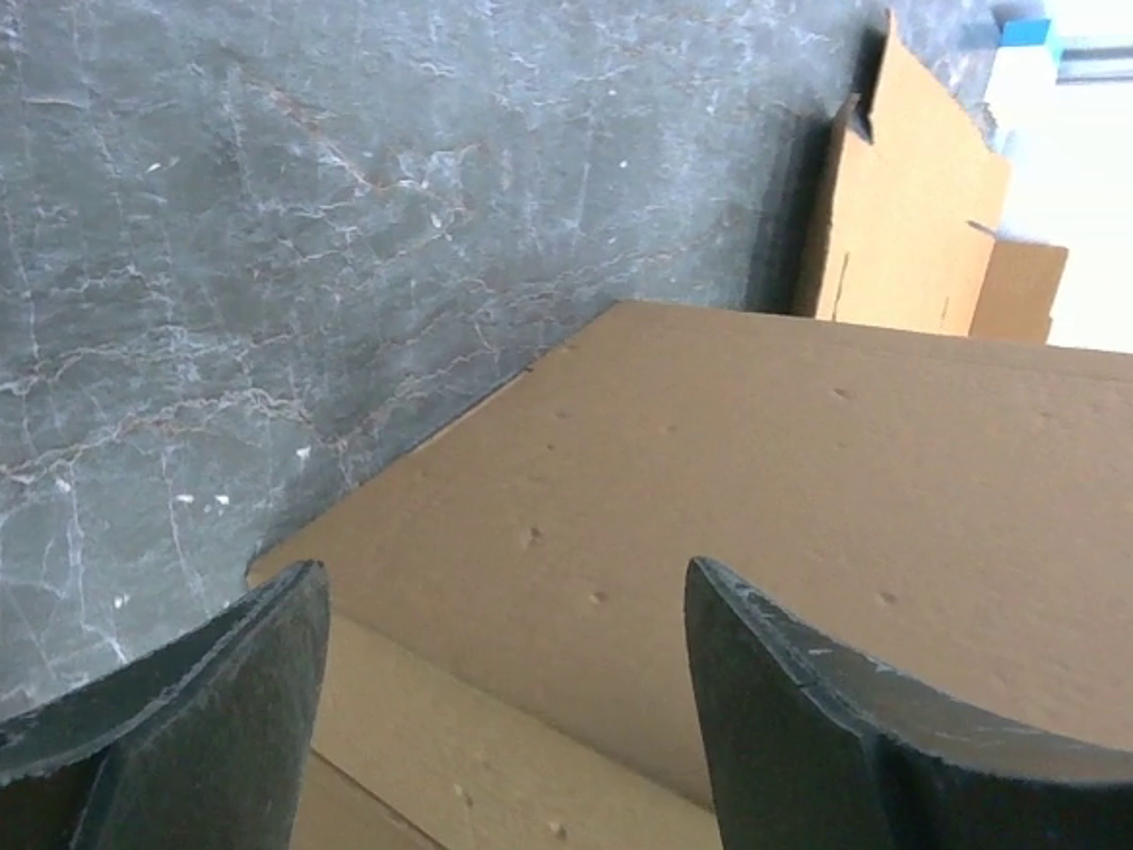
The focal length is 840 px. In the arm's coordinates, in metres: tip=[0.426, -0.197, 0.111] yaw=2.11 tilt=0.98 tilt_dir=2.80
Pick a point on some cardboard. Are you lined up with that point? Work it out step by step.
Cardboard: at (1029, 513)
Where the gripper would land if lowered vertically: (209, 462)
Error right in the image: about 0.105 m
Error up in the image: about -0.004 m
Image right, in the arm's axes = (cos(yaw), sin(yaw)) = (cos(2.11), sin(2.11)) = (-0.513, 0.858)
Image up, in the arm's axes = (-sin(yaw), cos(yaw)) = (-0.858, -0.513)
Move = error right * image right + error up * image up = 0.105 * (-0.513, 0.858) + (-0.004) * (-0.858, -0.513) = (-0.050, 0.092) m
Goal = tip + move = (0.426, -0.197) + (-0.050, 0.092) = (0.376, -0.105) m
Length of the move = sqrt((-0.050)^2 + 0.092^2) = 0.105 m
Lined up (within 0.02 m)? 0.105 >= 0.02, so no
